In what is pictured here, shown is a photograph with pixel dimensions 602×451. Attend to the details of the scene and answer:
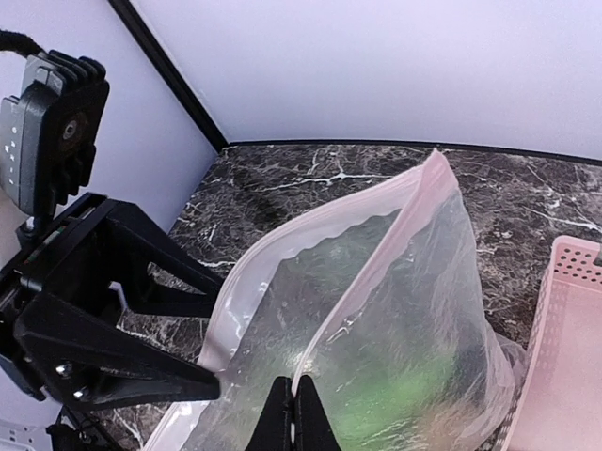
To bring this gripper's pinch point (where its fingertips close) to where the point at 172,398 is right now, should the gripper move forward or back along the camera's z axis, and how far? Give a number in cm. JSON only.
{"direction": "forward", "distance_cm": 1.8}

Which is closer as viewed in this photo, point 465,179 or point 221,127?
point 465,179

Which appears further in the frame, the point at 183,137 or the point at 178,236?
the point at 183,137

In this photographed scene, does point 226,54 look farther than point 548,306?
Yes

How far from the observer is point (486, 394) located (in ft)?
0.838

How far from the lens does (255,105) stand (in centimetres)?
68.4

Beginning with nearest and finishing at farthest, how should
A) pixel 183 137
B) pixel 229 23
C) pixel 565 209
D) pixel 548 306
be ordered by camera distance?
pixel 548 306
pixel 565 209
pixel 229 23
pixel 183 137

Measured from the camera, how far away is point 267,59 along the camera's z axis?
0.565 m

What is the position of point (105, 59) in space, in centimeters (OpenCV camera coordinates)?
(-39.4, -35.2, 54.1)

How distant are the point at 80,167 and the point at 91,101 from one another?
26 mm

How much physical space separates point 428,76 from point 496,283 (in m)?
0.339

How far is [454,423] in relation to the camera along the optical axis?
0.813ft

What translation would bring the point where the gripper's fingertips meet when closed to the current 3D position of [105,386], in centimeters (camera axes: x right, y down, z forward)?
(-8.1, 1.7, 1.8)

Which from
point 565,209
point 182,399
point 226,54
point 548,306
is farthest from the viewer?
point 226,54

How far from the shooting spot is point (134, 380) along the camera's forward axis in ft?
0.364

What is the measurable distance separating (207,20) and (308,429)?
26.26 inches

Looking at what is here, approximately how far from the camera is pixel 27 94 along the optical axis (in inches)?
2.44

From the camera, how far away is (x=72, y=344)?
0.088 metres

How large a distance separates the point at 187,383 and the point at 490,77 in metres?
0.545

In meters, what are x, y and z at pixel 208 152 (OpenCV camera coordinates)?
(-0.222, -0.195, 0.821)

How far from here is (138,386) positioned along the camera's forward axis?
110 mm

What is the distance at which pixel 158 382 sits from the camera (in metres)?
0.108

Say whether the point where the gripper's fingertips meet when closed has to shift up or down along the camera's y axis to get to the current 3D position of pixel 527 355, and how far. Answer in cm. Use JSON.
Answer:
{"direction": "down", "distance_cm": 9.7}

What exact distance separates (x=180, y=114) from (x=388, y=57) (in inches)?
20.02

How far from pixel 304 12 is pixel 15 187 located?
51.8 cm

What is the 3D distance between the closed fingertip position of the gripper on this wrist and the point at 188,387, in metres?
0.043

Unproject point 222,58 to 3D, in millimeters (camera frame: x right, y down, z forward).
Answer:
(-146, -350, 601)
